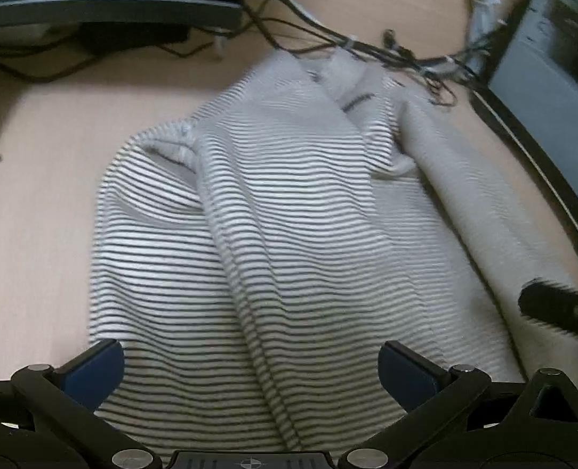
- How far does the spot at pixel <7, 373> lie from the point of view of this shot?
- It's roughly 0.138 meters from the lens.
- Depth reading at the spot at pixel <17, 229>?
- The spot at pixel <17, 229> sits about 0.186 meters away.
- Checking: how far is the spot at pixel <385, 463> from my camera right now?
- 0.059 meters, roughly.
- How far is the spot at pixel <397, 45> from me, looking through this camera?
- Roughly 0.448 meters.
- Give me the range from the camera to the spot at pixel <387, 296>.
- Approximately 0.204 meters.
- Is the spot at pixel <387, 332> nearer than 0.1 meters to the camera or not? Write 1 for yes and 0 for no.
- 0
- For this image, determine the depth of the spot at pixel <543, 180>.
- 0.402 meters or so.
